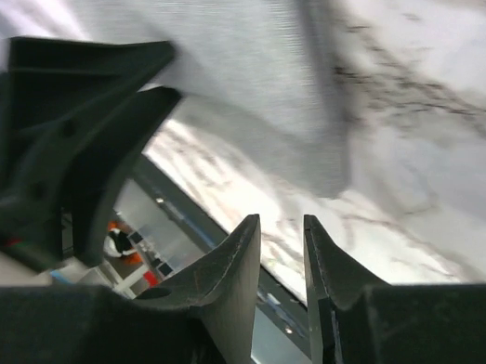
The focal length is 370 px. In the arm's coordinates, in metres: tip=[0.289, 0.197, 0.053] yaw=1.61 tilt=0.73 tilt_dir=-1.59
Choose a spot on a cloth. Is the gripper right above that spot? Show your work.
Cloth: at (243, 12)
Going straight down, the gripper lands at: (347, 162)
Error right in the image: about -0.059 m
Error up in the image: about 0.055 m
Image right, in the arm's axes = (cos(yaw), sin(yaw)) = (cos(1.61), sin(1.61)) = (-0.039, 0.999)
Image up, in the arm's axes = (-sin(yaw), cos(yaw)) = (-0.999, -0.039)
Move = error right * image right + error up * image up = -0.059 * (-0.039, 0.999) + 0.055 * (-0.999, -0.039) = (-0.053, -0.061) m
Goal = tip + move = (0.289, 0.197) + (-0.053, -0.061) = (0.236, 0.136) m
Length of the move = sqrt((-0.053)^2 + (-0.061)^2) = 0.081 m
Lined up (within 0.02 m)? 0.081 >= 0.02, so no
